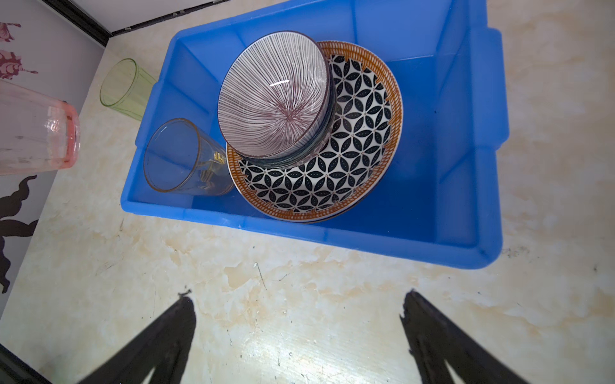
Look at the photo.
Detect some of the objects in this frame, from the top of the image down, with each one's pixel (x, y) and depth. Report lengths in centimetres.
1. striped ceramic bowl: [275, 98]; 23.8 cm
2. black white patterned plate: [363, 143]; 23.7 cm
3. blue plastic bin: [437, 202]; 22.5 cm

